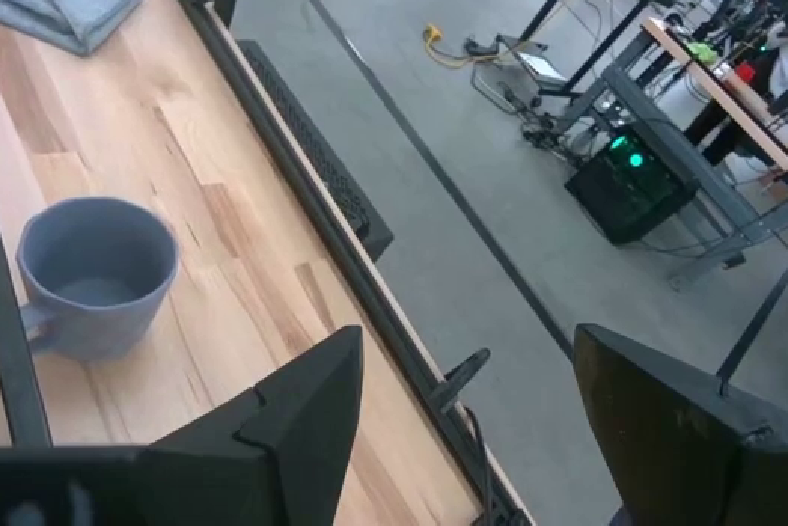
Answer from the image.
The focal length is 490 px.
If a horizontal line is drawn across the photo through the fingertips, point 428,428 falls below it.
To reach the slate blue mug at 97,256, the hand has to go left.
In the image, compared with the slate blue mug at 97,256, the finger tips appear lower.
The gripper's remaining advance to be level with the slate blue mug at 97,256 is 9.4 in.
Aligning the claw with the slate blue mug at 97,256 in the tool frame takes 9.8 in to the left and 2.7 in down.
